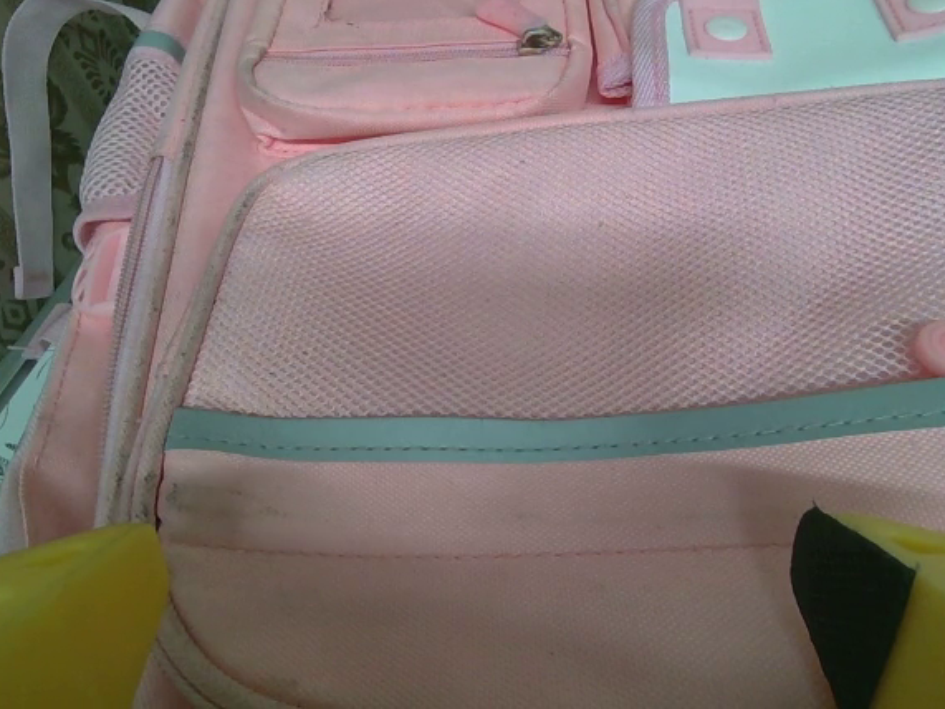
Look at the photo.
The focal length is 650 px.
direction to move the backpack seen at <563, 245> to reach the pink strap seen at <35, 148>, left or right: left
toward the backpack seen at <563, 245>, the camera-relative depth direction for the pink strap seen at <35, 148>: closer
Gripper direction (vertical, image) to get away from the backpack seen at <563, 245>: down.
